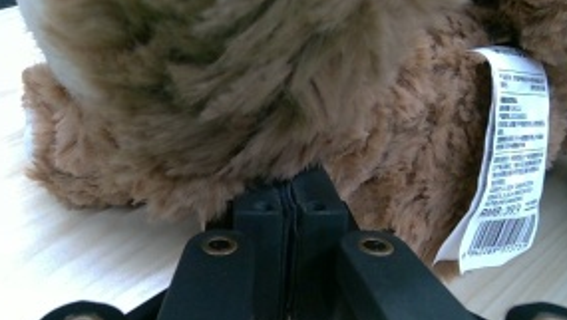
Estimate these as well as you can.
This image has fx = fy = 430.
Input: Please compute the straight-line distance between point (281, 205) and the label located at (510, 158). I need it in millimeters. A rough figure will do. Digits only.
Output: 92
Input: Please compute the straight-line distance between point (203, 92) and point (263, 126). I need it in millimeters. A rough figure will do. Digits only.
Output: 15
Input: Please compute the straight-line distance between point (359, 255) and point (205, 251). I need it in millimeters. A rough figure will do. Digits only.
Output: 26
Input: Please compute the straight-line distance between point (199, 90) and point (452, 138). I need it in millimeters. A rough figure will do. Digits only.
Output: 101
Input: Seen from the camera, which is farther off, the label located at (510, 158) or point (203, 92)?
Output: label located at (510, 158)
